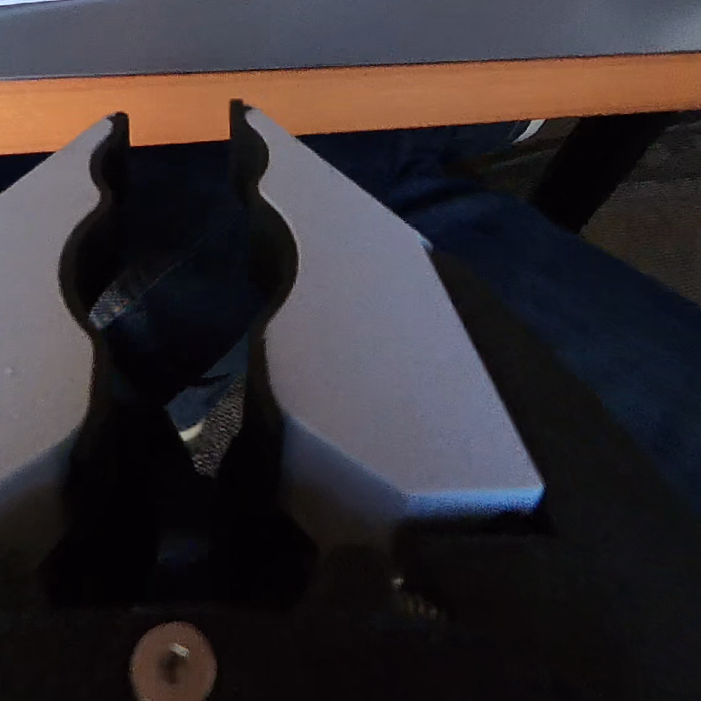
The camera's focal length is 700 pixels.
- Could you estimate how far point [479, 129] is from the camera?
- 36.3 cm, roughly.
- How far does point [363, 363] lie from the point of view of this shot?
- It's 8.4 cm away.
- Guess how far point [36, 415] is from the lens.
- The depth is 7.0 cm.
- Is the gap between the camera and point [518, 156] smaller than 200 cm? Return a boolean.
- True
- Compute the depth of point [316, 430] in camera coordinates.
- It's 7.6 cm away.
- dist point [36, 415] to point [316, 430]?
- Looks like 2.9 cm.
